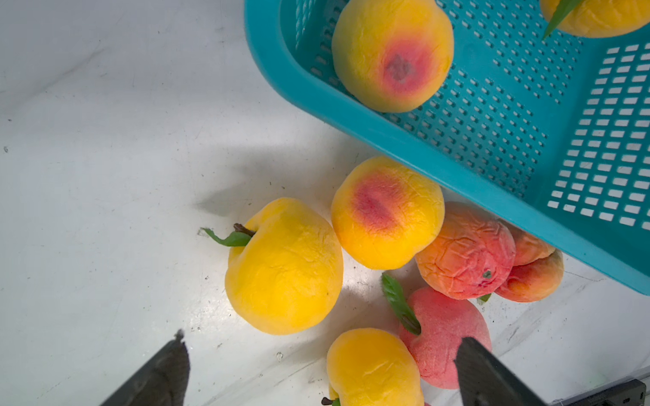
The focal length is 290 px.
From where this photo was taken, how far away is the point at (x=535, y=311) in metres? 0.352
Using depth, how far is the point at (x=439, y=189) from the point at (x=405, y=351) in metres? 0.119
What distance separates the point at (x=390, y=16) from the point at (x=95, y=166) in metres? 0.200
